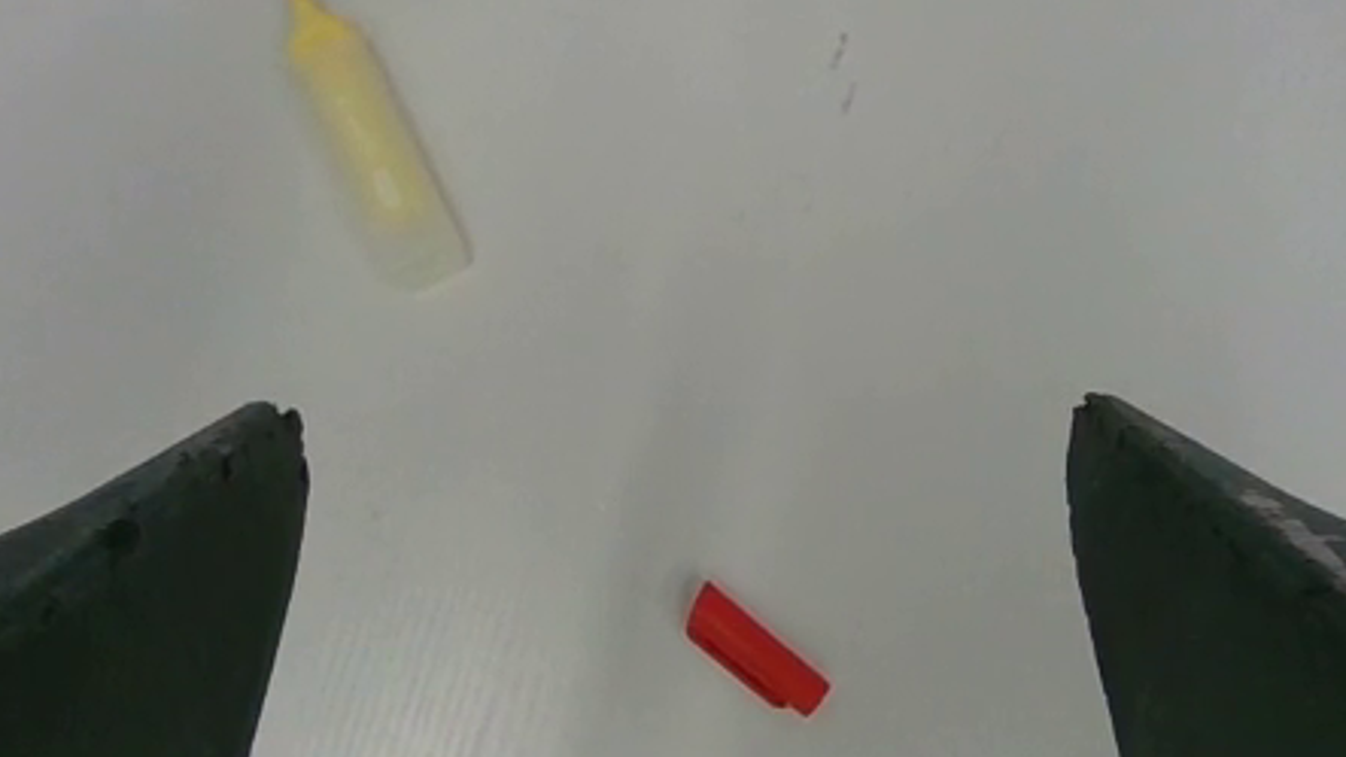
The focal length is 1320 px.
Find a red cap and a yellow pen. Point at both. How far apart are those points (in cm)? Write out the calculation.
Red cap: pixel (727, 630), depth ~ 33.9 cm
Yellow pen: pixel (378, 159), depth ~ 37.3 cm
Gap across the image ~ 15.9 cm
Depth gap = 37.3 - 33.9 = 3.4 cm
Distance = sqrt(gap across the image**2 + depth gap**2) = sqrt(15.9**2 + 3.4**2) = 16.3 cm
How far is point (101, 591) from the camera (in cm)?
9.8
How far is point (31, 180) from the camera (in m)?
0.378
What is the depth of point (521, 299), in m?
0.372
